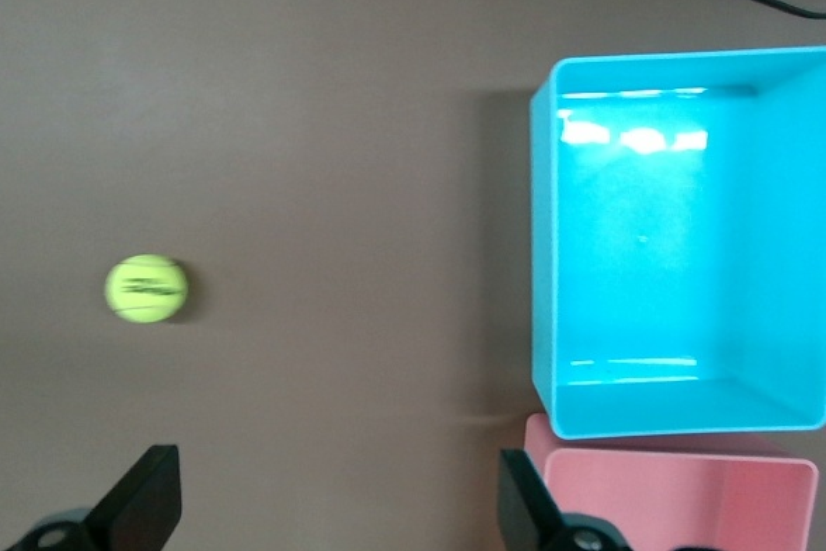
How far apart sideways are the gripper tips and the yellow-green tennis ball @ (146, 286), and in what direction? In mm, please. 208 mm left or so.
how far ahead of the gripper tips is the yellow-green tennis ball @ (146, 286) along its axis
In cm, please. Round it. The yellow-green tennis ball @ (146, 286) is 36 cm ahead.
